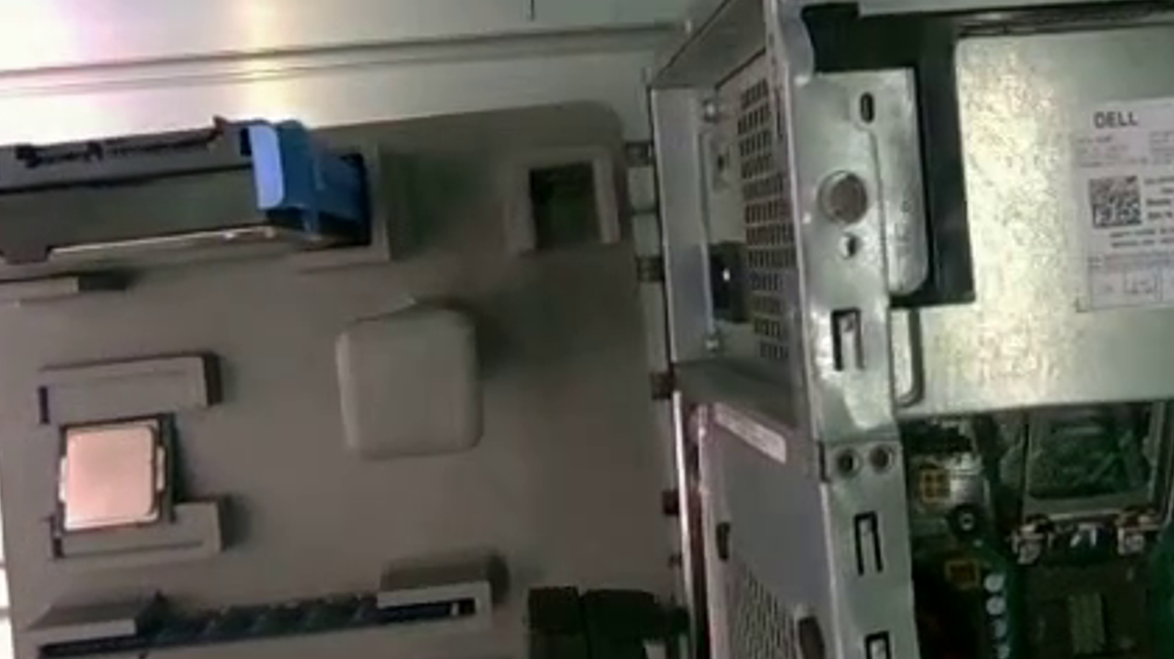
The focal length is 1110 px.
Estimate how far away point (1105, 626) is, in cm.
36.0
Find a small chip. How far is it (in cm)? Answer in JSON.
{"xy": [118, 476], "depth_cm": 35.5}
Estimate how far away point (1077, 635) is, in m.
0.36
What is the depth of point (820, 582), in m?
0.21
